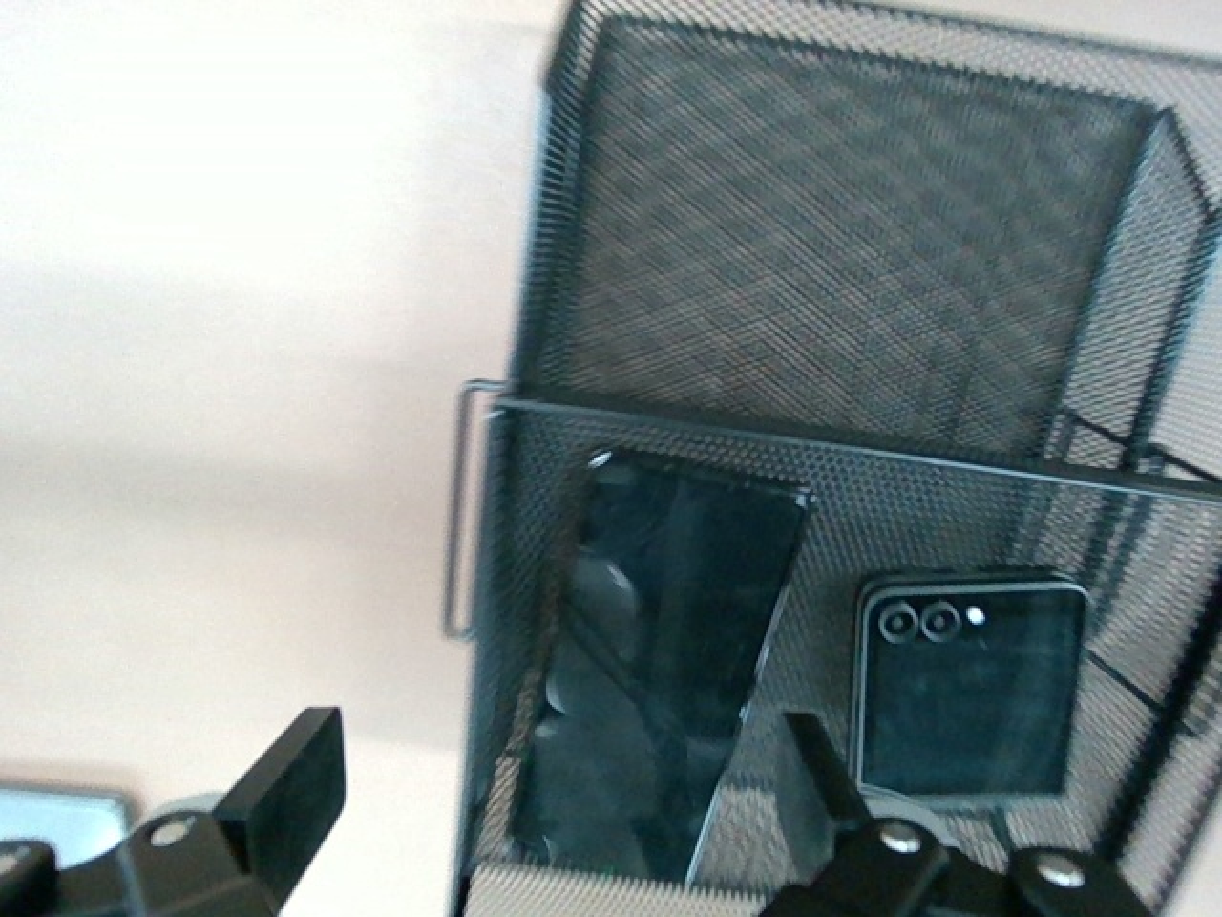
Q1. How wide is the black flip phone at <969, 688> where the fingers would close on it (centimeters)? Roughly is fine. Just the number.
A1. 7

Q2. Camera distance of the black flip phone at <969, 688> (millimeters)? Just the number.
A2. 244

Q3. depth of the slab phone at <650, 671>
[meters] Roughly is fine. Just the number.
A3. 0.25

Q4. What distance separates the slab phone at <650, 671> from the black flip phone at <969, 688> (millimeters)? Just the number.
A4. 106

